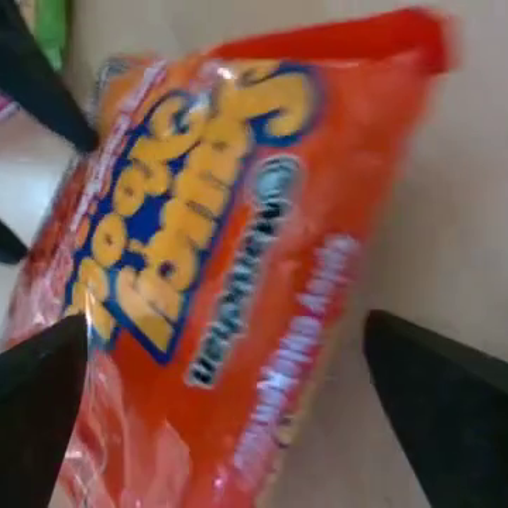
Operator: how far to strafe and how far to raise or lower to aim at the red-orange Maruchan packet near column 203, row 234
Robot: Left 0.7 centimeters, up 2.5 centimeters
